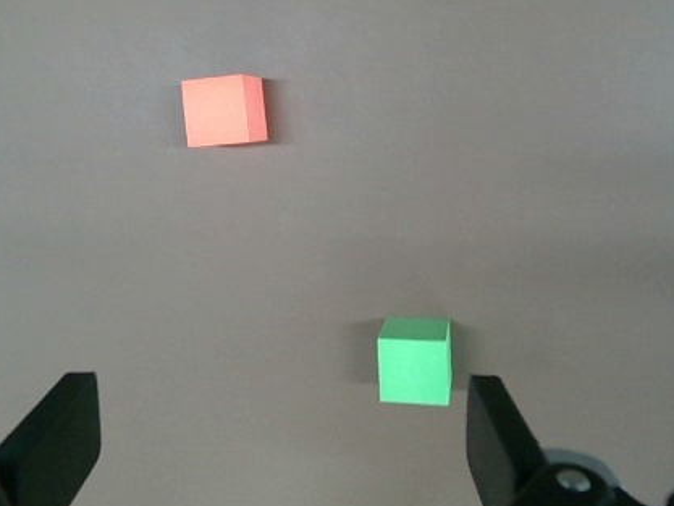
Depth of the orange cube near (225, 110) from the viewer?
57.1 cm.
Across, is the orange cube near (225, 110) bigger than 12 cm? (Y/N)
N.
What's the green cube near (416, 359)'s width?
6.6 cm.
